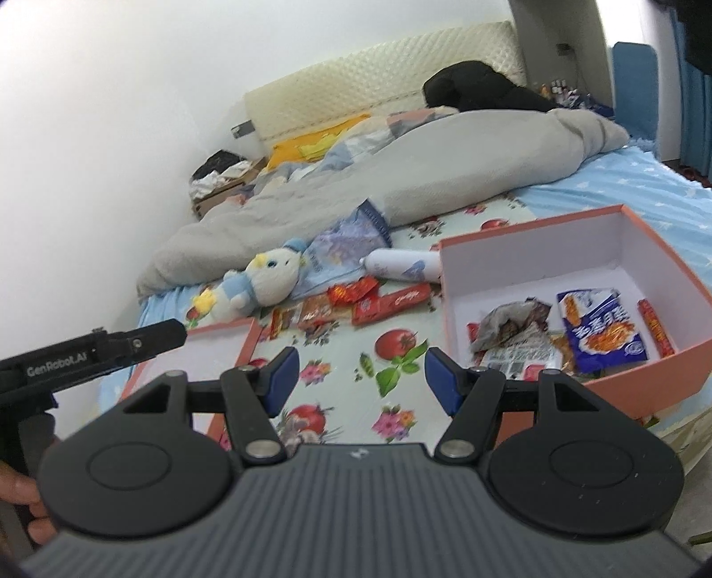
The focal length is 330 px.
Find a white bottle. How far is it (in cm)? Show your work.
Position in the image: (386, 263)
Edges: (400, 280), (402, 249)
Apparent size = sqrt((402 - 400)^2 + (280 - 249)^2) = 31 px
True size ≈ 5.9 cm
Distance = focal length * true size / apparent size = 330 * 5.9 / 31 = 62.8 cm
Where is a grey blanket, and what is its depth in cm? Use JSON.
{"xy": [456, 161], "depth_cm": 83.2}
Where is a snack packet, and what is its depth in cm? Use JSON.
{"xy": [601, 334], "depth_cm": 35.3}
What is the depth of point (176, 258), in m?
0.91
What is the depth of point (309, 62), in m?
1.83
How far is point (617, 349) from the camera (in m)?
0.32
